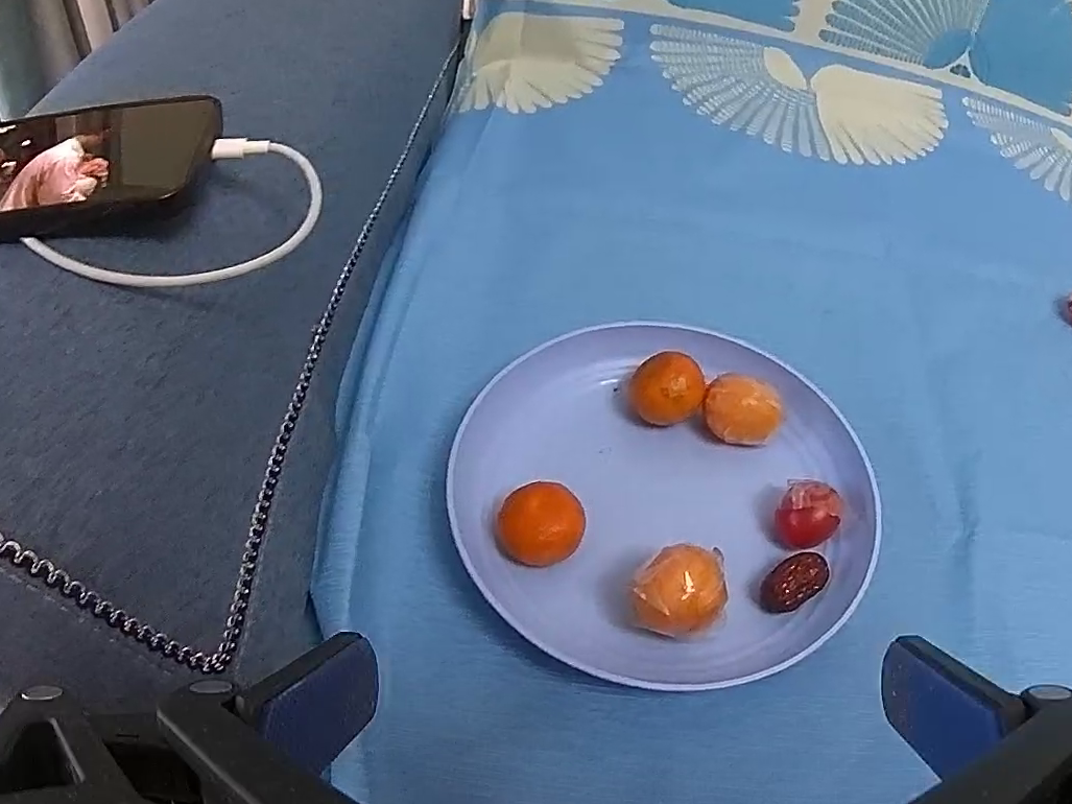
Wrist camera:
the red fruit at column 811, row 512 real width: 2.9 cm.
the blue cloth at column 915, row 285 or the red fruit at column 811, row 512 in front: The red fruit.
the dark date vs the pale blue plate farther: The pale blue plate.
the pale blue plate width across: 19.7 cm.
